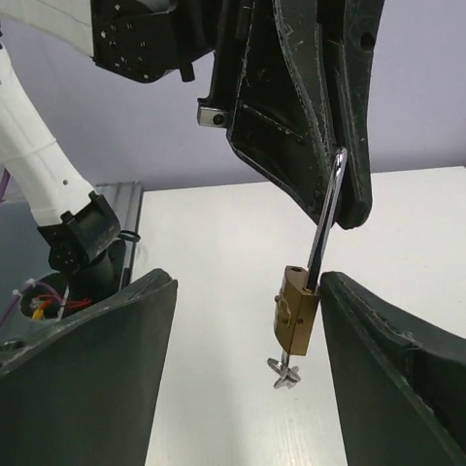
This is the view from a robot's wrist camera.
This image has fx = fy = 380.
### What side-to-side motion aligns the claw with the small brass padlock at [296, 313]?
Right 19 mm

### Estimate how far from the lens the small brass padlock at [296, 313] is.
Around 143 mm

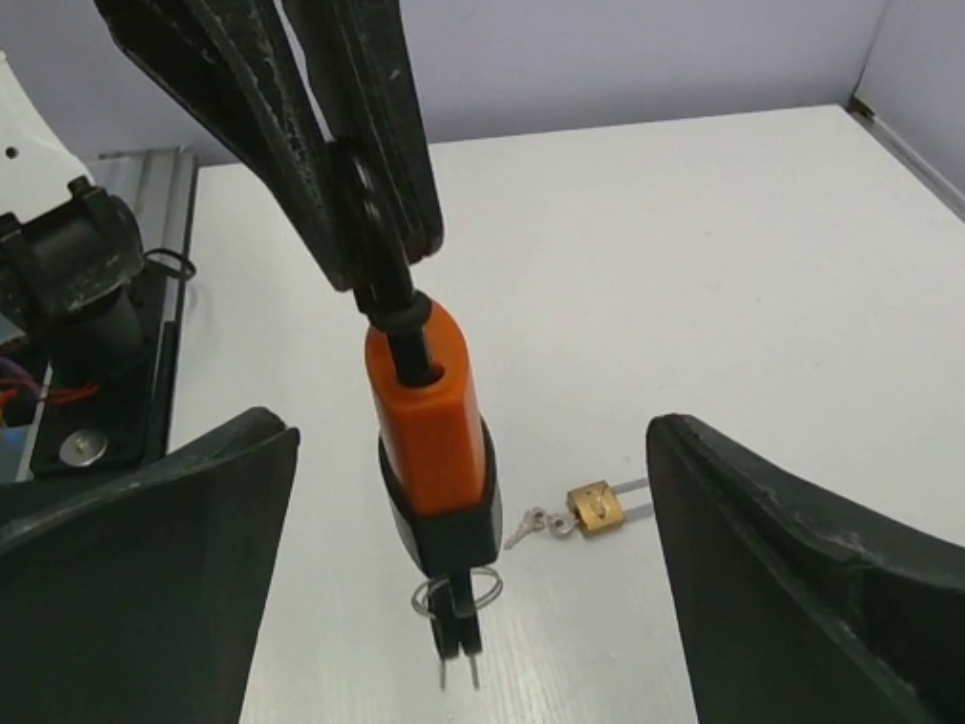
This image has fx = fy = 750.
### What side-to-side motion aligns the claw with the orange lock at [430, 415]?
Left 7 mm

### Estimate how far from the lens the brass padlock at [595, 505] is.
Around 461 mm

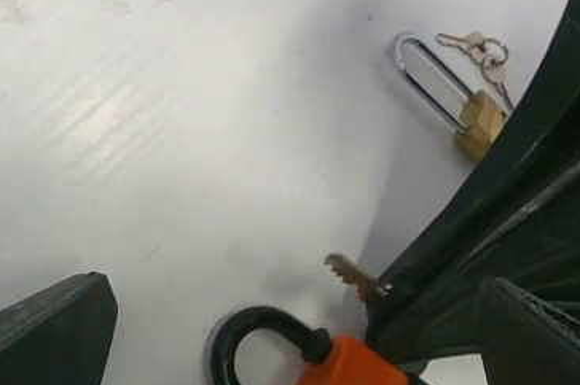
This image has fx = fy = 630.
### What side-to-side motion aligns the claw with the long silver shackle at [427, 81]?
Right 52 mm

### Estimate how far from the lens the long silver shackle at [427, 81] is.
Around 262 mm

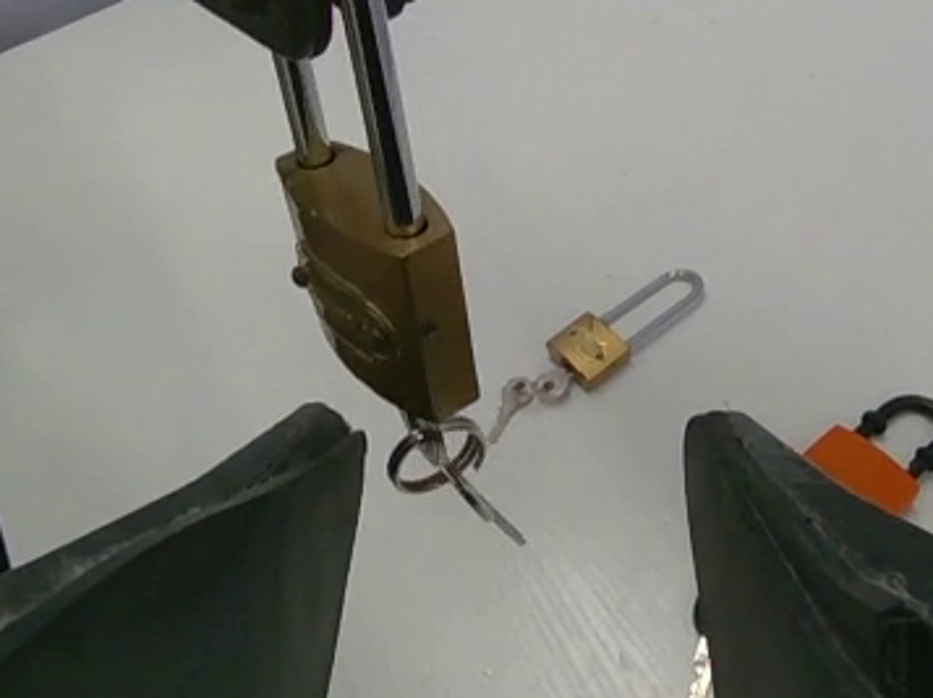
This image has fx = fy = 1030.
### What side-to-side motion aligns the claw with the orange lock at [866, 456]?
Right 132 mm

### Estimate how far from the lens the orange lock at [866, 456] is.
Around 405 mm

